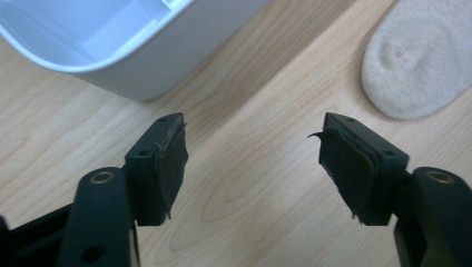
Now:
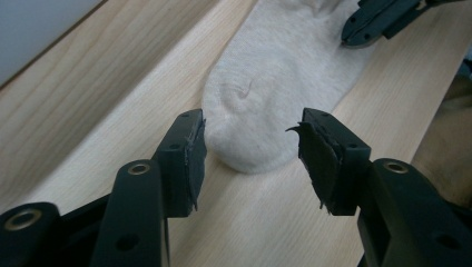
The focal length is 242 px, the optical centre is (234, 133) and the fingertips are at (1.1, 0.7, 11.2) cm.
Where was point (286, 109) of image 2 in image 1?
[439, 68]
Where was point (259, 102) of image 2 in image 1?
[412, 62]
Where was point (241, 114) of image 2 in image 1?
[394, 69]
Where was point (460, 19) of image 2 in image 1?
out of view
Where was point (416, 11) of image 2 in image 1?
out of view
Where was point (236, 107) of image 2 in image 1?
[392, 63]
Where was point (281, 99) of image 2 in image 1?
[434, 59]
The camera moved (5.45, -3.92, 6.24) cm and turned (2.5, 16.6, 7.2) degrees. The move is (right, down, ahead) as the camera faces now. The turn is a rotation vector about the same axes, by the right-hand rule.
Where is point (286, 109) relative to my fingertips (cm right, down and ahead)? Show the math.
Match in image 1: (439, 68)
Lens distortion: small
Corrected for the turn = (439, 68) rotated by (-2.5, -16.6, -7.2) degrees = (332, 72)
Shift in x = 332 − 286 = 46 px
Pixels from centre = 332 − 234 = 98 px
Depth = (focal length × move right − pixels from centre × move ahead) ÷ shift = (242 × 5.45 − 98 × 6.24) ÷ 46 = (1318.9 − 611.52) ÷ 46 = 707.38 ÷ 46 = 15.4 cm
Right of the camera = (x − centre x) × depth ÷ focal length = (286 − 234) × 15.4 ÷ 242 = 3.3 cm
Down from the camera = (y − centre y) × depth ÷ focal length = (109 − 133) × 15.4 ÷ 242 = -1.5 cm
Offset = (right, down, depth) − fingertips = (3.3, -1.5, 15.4) − (1.1, 0.7, 11.2) = (2.2, -2.2, 4.2) cm
Between the fingers? no
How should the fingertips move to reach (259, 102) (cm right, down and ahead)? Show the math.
Match in image 1: (412, 62)
Lens distortion: small
Corrected for the turn = (412, 62) rotated by (-2.5, -16.6, -7.2) degrees = (312, 68)
Shift in x = 312 − 259 = 53 px
Pixels from centre = 312 − 234 = 78 px
Depth = (focal length × move right − pixels from centre × move ahead) ÷ shift = (242 × 5.45 − 78 × 6.24) ÷ 53 = (1318.9 − 486.72) ÷ 53 = 832.18 ÷ 53 = 15.7 cm
Right of the camera = (x − centre x) × depth ÷ focal length = (259 − 234) × 15.7 ÷ 242 = 1.6 cm
Down from the camera = (y − centre y) × depth ÷ focal length = (102 − 133) × 15.7 ÷ 242 = -2.0 cm
Offset = (right, down, depth) − fingertips = (1.6, -2.0, 15.7) − (1.1, 0.7, 11.2) = (0.5, -2.7, 4.5) cm
Between the fingers? no
